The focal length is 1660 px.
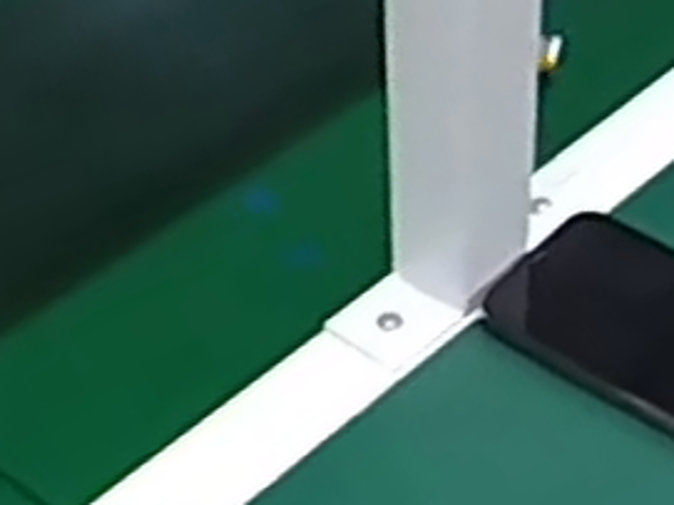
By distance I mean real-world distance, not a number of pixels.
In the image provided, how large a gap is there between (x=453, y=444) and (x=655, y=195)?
7.03 inches

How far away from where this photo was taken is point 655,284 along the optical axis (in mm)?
643

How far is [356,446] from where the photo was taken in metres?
0.572

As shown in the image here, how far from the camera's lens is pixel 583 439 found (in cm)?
58.6

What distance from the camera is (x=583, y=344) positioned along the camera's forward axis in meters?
0.648

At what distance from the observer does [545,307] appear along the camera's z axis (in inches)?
25.73

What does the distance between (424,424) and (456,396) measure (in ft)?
0.072

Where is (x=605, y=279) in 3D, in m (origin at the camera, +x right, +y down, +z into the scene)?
(0.105, 0.011, 0.651)

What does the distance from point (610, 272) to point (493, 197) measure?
6.6cm

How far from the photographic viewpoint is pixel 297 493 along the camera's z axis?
560mm

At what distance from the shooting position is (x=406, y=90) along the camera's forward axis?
59.2cm

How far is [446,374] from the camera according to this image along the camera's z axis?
61.1 centimetres

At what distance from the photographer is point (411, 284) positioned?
0.644 metres

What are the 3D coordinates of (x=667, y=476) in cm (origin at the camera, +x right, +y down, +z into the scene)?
(11.4, 7.7, 57.5)

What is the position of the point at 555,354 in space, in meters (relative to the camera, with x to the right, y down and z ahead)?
(0.083, 0.039, 0.629)
